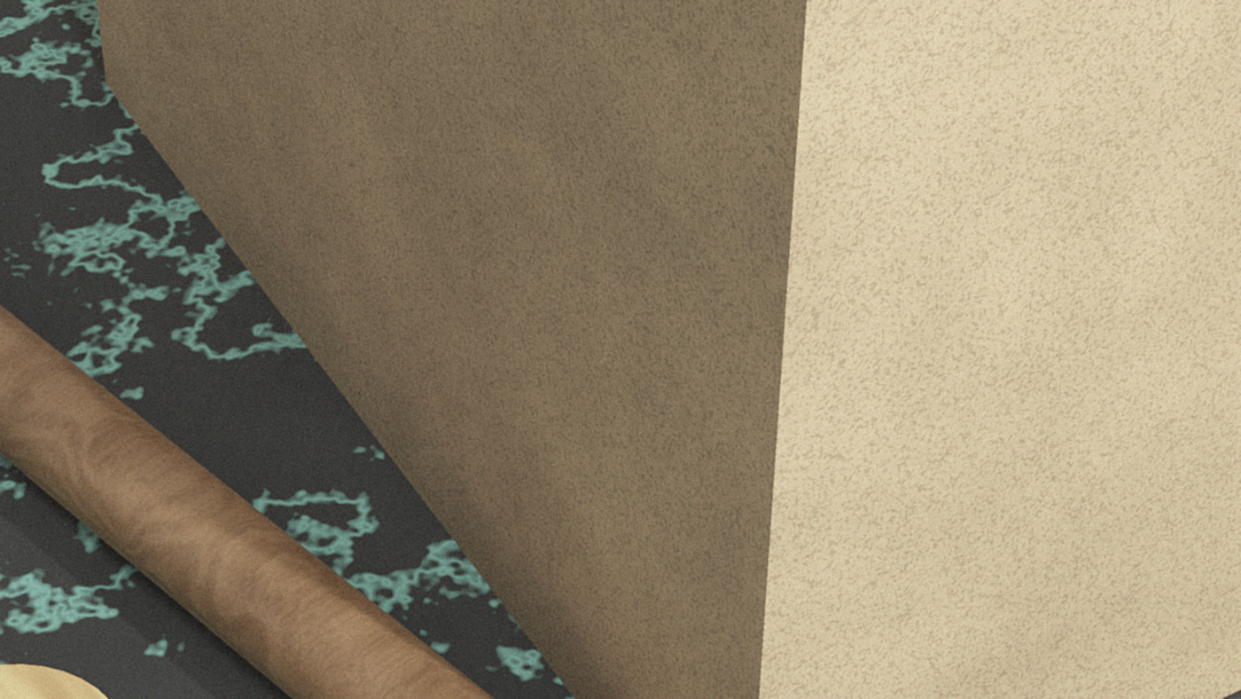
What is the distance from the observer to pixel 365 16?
2.051 feet

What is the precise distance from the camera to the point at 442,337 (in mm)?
647

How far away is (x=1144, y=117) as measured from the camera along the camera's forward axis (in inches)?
20.63

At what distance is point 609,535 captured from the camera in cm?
60.3

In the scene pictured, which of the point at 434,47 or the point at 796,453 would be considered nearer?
the point at 796,453

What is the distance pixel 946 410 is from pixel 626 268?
0.061 meters

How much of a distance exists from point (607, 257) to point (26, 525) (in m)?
0.183

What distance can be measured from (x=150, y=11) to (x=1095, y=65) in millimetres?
303

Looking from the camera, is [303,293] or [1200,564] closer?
[1200,564]

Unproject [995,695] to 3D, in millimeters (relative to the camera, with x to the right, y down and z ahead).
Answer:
(71, 65, 606)

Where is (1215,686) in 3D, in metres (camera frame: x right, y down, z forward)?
(0.120, 0.068, 0.648)

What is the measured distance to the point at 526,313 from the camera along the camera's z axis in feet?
1.977

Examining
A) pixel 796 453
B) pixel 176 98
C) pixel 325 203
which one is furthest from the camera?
pixel 176 98

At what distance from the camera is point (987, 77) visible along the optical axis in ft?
1.632

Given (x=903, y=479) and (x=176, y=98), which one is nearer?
(x=903, y=479)

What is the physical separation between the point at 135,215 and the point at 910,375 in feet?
0.929

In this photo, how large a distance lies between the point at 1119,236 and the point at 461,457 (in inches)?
6.81

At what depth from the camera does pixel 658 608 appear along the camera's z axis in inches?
23.38

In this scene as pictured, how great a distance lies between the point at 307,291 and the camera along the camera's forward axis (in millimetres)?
714

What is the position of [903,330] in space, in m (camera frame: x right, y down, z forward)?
(0.046, -0.003, 0.525)

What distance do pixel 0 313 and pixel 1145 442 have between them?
25.9 centimetres

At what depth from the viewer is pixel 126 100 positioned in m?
0.788

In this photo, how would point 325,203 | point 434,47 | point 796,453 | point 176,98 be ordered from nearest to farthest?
point 796,453, point 434,47, point 325,203, point 176,98
